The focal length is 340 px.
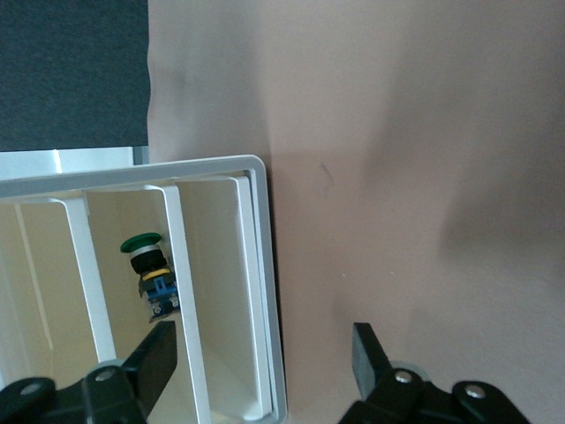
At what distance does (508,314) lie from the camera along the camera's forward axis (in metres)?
0.16

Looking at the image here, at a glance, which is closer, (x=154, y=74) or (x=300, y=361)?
(x=300, y=361)

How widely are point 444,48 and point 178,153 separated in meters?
0.43

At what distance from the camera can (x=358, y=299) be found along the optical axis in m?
0.24

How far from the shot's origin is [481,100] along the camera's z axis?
155 millimetres

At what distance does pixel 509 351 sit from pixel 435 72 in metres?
0.14

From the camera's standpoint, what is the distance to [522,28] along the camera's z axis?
0.14 meters

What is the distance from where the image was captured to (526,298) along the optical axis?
0.498 feet

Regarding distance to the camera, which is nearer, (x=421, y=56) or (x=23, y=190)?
(x=421, y=56)

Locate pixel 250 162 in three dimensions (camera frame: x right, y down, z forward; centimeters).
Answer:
(-3.1, -4.7, 30.3)

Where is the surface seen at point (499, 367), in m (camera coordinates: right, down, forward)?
(0.105, 0.075, 0.166)

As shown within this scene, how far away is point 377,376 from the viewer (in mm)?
116

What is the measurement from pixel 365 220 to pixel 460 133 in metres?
0.08

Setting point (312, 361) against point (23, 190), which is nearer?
point (23, 190)

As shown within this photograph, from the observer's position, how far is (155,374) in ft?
0.42

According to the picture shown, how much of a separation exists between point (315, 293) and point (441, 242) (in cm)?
12.8

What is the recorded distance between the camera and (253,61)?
30.9cm

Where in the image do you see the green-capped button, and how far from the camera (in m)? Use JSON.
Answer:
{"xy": [144, 270], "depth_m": 0.316}
